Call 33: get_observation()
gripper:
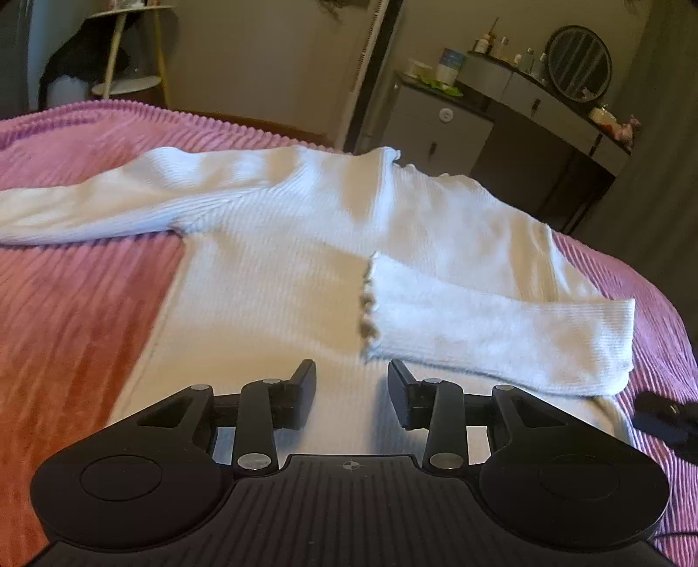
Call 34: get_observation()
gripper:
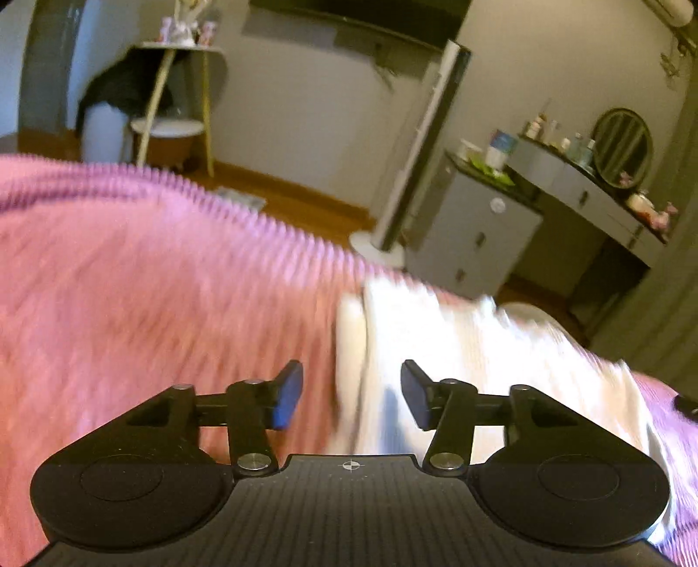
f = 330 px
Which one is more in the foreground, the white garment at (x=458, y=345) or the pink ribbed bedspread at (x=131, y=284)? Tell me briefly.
The pink ribbed bedspread, by the look of it.
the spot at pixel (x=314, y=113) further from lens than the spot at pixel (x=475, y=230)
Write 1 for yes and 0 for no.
1
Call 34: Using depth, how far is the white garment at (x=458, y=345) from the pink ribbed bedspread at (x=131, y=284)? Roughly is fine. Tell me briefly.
About 30 centimetres apart.
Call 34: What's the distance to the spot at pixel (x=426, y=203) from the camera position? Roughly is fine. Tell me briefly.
Looks like 131 centimetres.
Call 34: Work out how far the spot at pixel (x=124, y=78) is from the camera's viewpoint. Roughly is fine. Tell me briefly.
108 centimetres.
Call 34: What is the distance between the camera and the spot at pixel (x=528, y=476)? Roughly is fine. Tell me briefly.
5 centimetres or so.
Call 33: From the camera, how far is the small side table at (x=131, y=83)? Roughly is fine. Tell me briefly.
That's 113 centimetres.
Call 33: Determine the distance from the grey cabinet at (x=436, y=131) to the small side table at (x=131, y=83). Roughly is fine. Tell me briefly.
The distance is about 150 centimetres.
